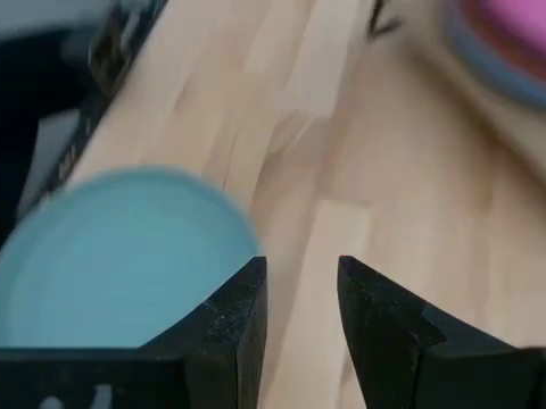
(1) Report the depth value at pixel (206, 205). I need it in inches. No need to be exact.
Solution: 11 in from the camera.
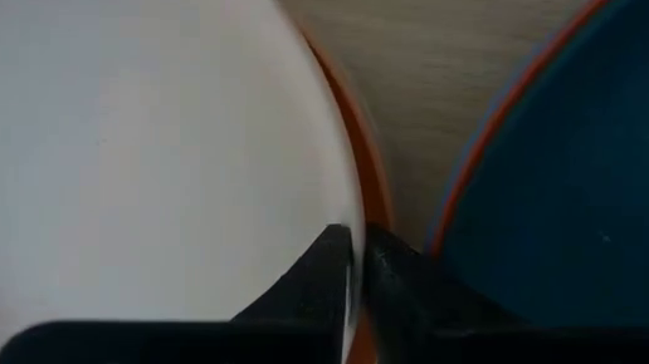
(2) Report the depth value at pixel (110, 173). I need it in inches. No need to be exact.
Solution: 6 in from the camera.
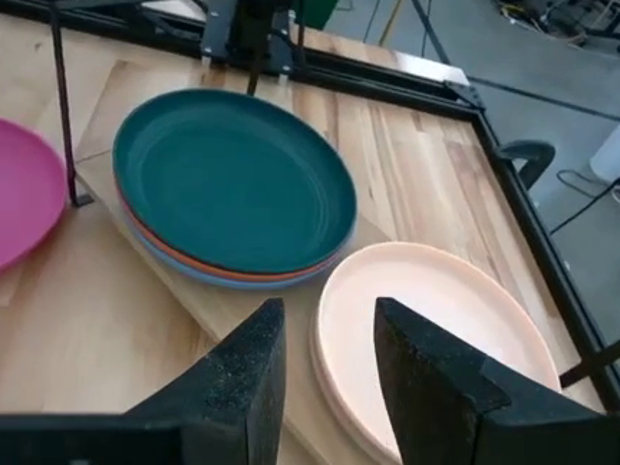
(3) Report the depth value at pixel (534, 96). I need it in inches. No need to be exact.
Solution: 120 in from the camera.
